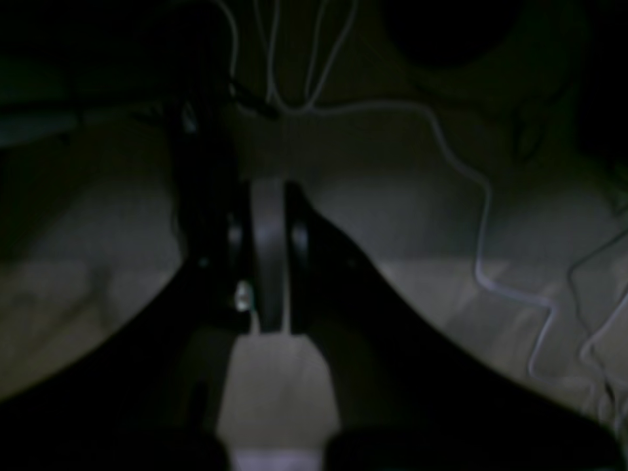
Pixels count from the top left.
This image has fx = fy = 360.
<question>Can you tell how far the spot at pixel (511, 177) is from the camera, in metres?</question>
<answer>0.259 m</answer>
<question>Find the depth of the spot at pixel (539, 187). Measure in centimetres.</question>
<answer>26.4 cm</answer>
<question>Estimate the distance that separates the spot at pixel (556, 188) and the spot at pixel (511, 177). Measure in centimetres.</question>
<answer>3.5 cm</answer>
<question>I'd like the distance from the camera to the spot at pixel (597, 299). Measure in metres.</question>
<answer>0.309 m</answer>
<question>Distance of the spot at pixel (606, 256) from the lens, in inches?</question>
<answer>11.5 in</answer>
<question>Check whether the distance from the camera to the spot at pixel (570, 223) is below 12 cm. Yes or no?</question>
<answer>no</answer>
